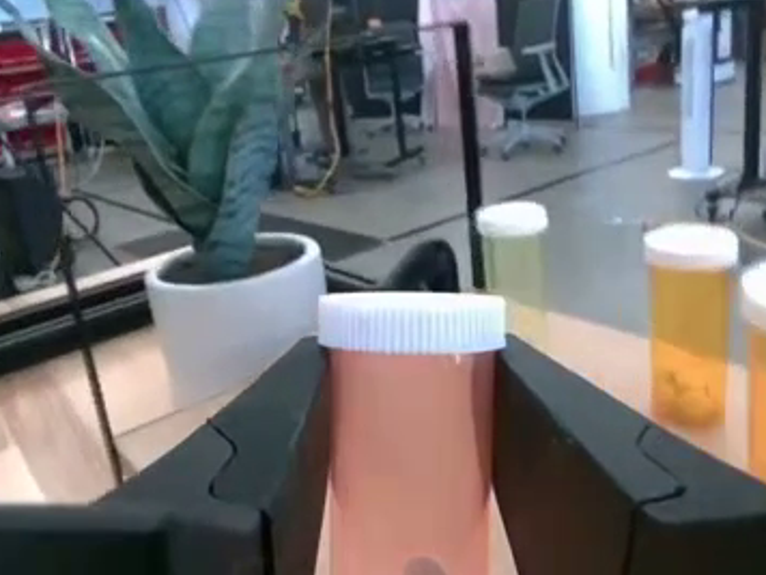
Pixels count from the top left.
left/right shift for the yellow bottle at (515, 265) = Right: 5.8 cm
fingertips to the white cap = 1.6 cm
TCP to the yellow bottle at (515, 265) along tool axis = 15.8 cm
the pink medicine bottle at (409, 481) observed depth = 9.4 cm
